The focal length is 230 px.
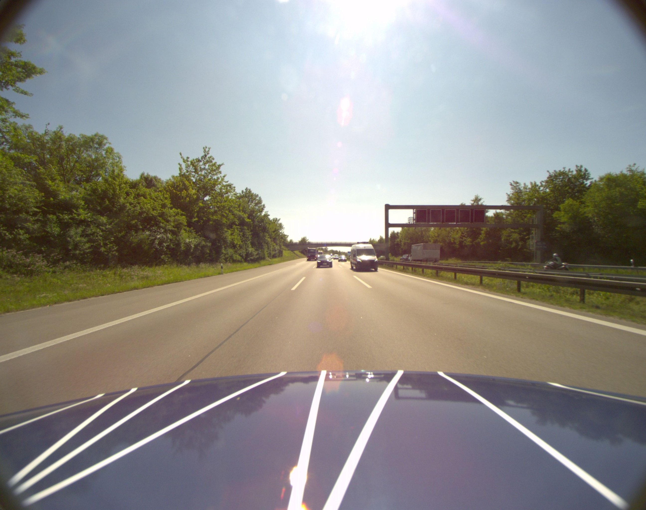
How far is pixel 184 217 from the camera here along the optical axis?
75.5 ft

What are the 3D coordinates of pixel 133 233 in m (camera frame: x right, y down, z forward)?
(-13.57, -1.71, 16.13)

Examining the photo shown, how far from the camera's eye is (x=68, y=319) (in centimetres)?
655

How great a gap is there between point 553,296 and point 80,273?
22.1 m

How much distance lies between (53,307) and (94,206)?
986 centimetres

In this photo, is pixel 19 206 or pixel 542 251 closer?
pixel 19 206

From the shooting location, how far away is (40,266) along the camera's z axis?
10889 mm

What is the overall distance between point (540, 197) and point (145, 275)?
47.4 meters

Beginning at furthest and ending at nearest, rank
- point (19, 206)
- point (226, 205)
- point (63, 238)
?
point (226, 205) → point (63, 238) → point (19, 206)

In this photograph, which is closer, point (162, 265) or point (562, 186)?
point (162, 265)

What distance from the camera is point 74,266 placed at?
12706 mm

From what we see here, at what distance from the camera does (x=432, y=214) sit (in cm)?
3034

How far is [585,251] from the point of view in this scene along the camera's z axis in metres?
26.2

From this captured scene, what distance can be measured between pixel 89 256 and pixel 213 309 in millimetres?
12506

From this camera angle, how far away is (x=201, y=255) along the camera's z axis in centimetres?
2506

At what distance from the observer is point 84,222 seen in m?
13.6

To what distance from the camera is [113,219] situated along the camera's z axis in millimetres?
15658

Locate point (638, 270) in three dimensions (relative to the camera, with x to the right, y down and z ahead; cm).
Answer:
(2633, 112, 1904)

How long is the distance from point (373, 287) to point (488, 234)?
41.2 meters

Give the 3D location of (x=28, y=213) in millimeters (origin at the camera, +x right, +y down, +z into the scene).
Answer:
(-14792, -2190, 11355)

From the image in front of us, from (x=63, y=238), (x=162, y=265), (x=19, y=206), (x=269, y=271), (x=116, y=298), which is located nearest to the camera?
(x=116, y=298)

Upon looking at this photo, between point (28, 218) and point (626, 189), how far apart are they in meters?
46.6

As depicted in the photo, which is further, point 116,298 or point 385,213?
point 385,213
